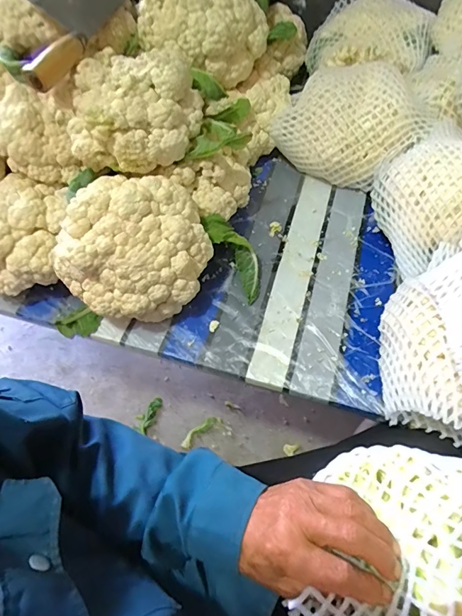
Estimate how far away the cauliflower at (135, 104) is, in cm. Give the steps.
Opposite edges: (67, 122), (202, 121)
Actual size ~ 16.9 cm
Size in the image = sqrt((202 - 67)**2 + (122 - 121)**2) = 135 px
Focal length ~ 390 px
Distance = focal length * actual size / size in the image = 390 * 16.9 / 135 = 48.8 cm
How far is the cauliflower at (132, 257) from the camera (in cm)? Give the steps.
Opposite edges: (53, 249), (213, 249)
Actual size ~ 20.1 cm
Size in the image = 213 - 53 = 160 px
Distance = focal length * actual size / size in the image = 390 * 20.1 / 160 = 49.0 cm
